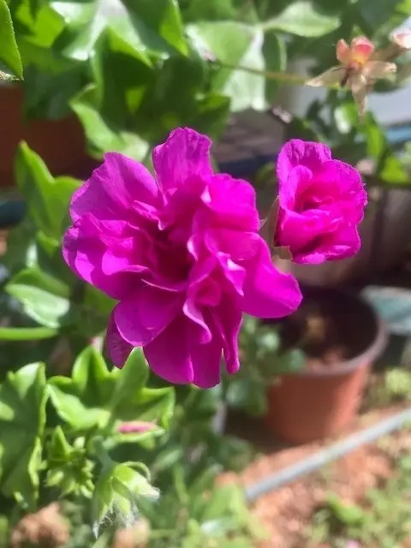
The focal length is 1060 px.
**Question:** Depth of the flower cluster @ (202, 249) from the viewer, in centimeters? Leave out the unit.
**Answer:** 27.5

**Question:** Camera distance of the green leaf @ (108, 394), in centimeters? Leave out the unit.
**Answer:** 36.6

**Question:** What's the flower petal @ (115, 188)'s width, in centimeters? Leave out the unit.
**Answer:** 2.3

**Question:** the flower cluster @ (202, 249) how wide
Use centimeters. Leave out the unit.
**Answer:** 7.5

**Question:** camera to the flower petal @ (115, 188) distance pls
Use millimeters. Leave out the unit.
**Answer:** 282

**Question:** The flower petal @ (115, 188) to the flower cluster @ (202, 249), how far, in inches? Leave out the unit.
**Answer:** 1.2

